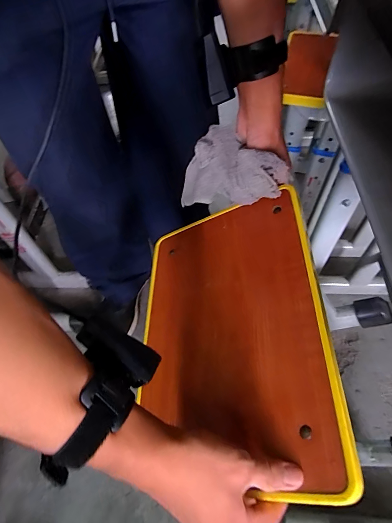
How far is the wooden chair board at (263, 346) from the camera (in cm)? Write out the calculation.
Edge pixels: (236, 206), (305, 505)
Real span ≈ 36.9 cm
Span in pixels = √((305 − 236)² + (505 − 206)²) = 307 px
Focal length ≈ 310 px
Depth = focal length × real span ÷ span in pixels = 310 × 36.9 ÷ 307 = 37.3 cm
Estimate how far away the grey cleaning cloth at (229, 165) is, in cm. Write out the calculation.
Edge pixels: (185, 175), (291, 175)
Real span ≈ 14.4 cm
Span in pixels = 291 − 185 = 106 px
Depth = focal length × real span ÷ span in pixels = 310 × 14.4 ÷ 106 = 42.1 cm
